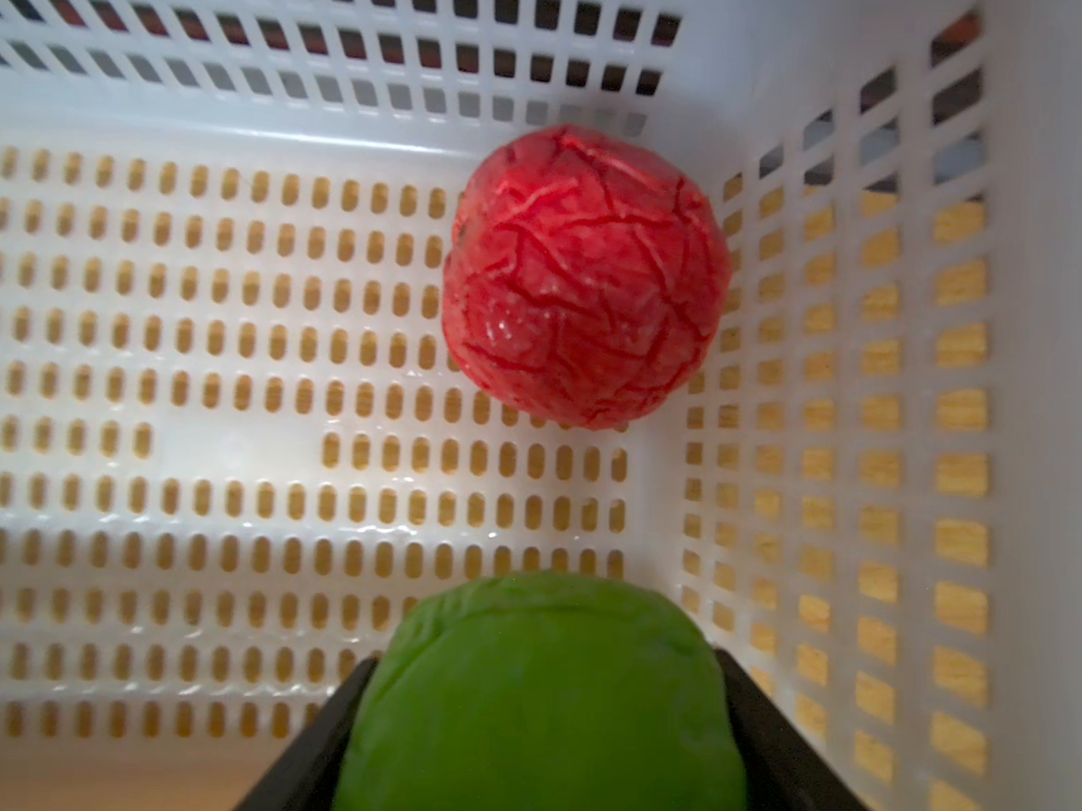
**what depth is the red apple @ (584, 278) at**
It's about 9.2cm away.

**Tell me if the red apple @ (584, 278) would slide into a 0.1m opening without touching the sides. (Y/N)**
Y.

